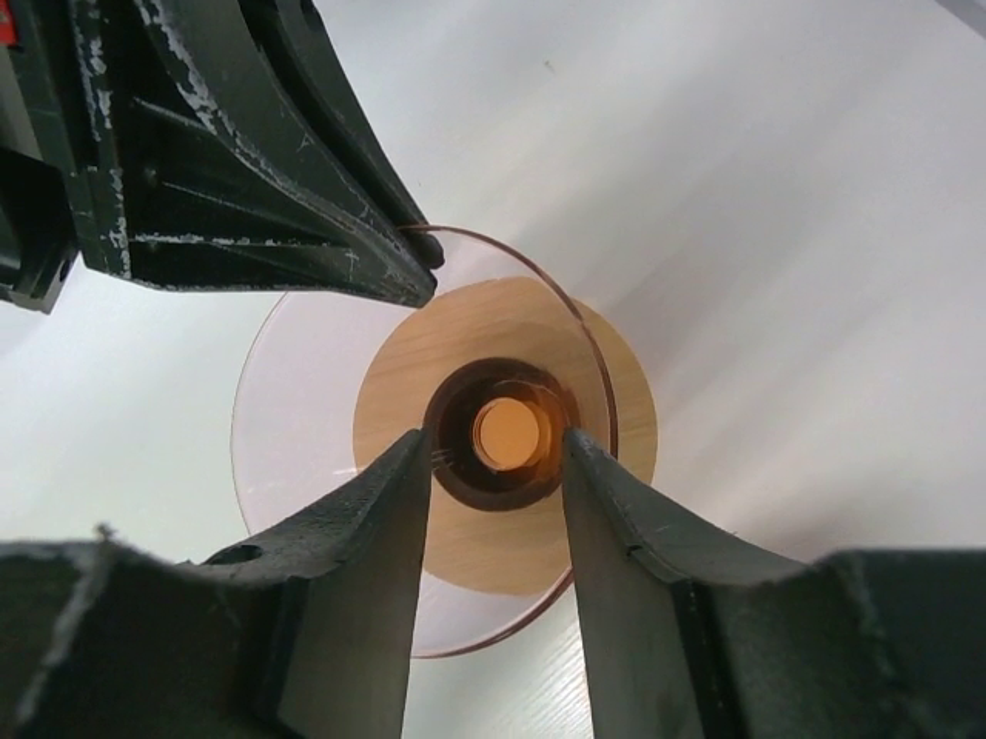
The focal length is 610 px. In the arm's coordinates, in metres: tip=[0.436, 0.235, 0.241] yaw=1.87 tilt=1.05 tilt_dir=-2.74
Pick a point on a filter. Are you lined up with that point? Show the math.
Filter: pixel (504, 362)
Where the gripper would land, going straight down: (537, 448)
Offset right in the image ≈ -0.012 m
Offset up in the image ≈ 0.033 m
Image right, in the arm's axes = (cos(yaw), sin(yaw)) = (cos(1.87), sin(1.87)) = (-0.295, 0.956)
Image up, in the arm's axes = (-sin(yaw), cos(yaw)) = (-0.956, -0.295)
Move = offset right × image right + offset up × image up = -0.012 × (-0.295, 0.956) + 0.033 × (-0.956, -0.295) = (-0.028, -0.021) m
Target = tip + move = (0.436, 0.235) + (-0.028, -0.021) = (0.408, 0.214) m
Length of the move = √((-0.028)² + (-0.021)²) = 0.035 m
Lined up (within 0.02 m)? 0.035 ≥ 0.02, so no
